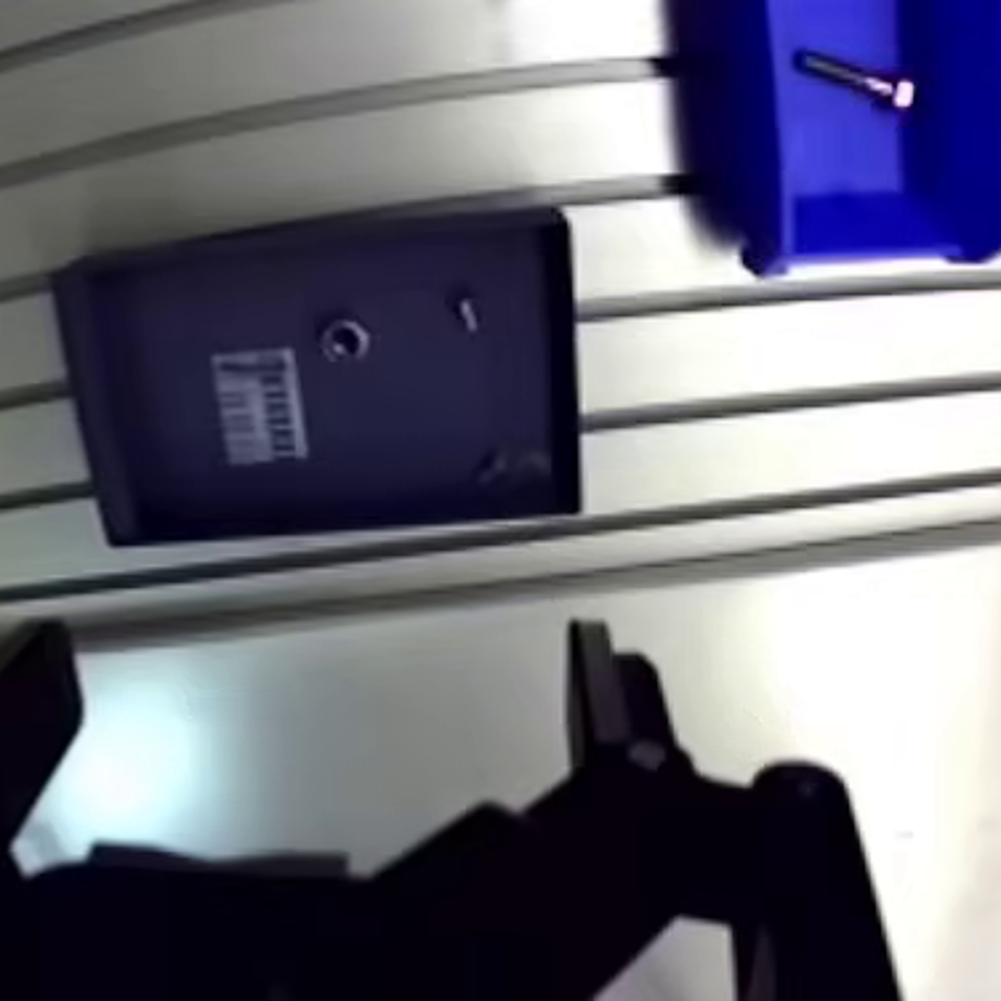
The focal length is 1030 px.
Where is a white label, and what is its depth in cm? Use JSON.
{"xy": [256, 374], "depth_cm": 42.3}
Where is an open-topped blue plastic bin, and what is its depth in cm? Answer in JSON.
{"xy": [847, 179], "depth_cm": 39.4}
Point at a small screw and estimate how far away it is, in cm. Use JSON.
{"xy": [890, 89], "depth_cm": 36.4}
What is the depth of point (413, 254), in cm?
40.2
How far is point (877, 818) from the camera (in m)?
0.539
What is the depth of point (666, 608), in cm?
47.4
